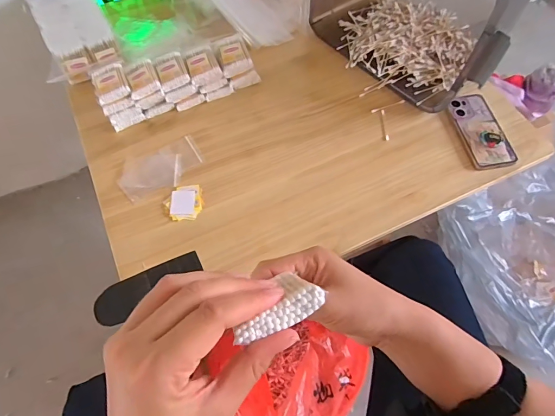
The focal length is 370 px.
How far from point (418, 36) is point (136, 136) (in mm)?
571

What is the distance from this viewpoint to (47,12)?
754 mm

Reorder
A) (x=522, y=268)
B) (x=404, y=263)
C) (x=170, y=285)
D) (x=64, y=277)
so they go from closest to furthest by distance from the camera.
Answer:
(x=170, y=285) → (x=404, y=263) → (x=522, y=268) → (x=64, y=277)

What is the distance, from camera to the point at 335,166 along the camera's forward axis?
0.653m

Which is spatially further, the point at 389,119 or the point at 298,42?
the point at 298,42

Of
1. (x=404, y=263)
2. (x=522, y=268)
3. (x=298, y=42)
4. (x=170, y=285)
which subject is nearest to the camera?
(x=170, y=285)

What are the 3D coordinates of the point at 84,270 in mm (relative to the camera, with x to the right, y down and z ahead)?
(-615, 199, 1181)

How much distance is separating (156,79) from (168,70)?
0.029 metres

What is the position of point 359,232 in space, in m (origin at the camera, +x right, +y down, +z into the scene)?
(0.133, 0.039, 0.595)

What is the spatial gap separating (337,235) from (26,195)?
1.110 metres

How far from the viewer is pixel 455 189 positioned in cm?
62.8

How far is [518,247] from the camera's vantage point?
3.506 ft

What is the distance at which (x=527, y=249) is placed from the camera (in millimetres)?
1056

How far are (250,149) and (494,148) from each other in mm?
436

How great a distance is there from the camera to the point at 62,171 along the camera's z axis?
1.587 metres

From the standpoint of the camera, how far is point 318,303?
221 millimetres

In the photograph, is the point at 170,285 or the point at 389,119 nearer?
the point at 170,285

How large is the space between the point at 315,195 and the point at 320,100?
221 mm

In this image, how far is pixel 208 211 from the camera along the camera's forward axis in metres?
0.625

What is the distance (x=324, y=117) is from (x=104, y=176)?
1.362 ft

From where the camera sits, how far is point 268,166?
0.667 meters

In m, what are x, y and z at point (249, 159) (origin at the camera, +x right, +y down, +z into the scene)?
(-0.051, -0.089, 0.676)

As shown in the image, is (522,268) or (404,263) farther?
(522,268)
